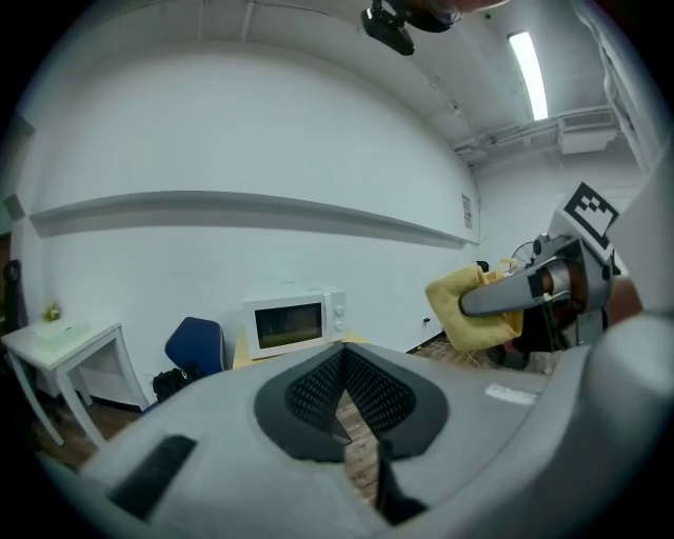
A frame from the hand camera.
distance camera the spot at pixel 365,260 -> It's 1.32 m away.
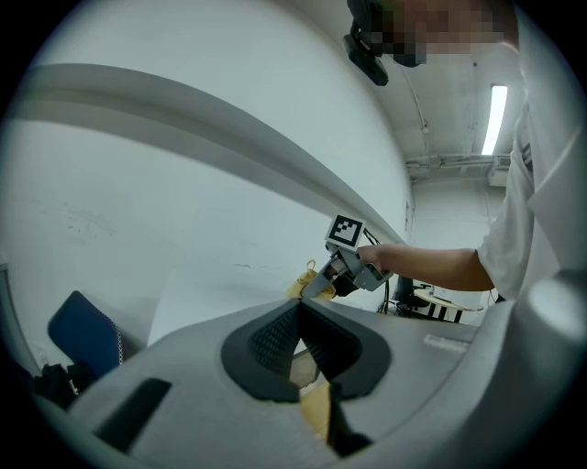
distance camera the spot at pixel 340,171 -> It's 0.66 m away.
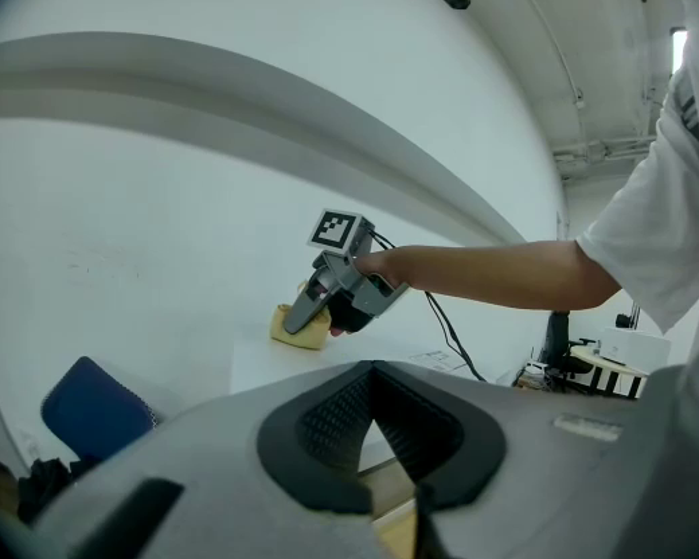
distance camera the spot at pixel 531,384 -> It's 1.47 m away.
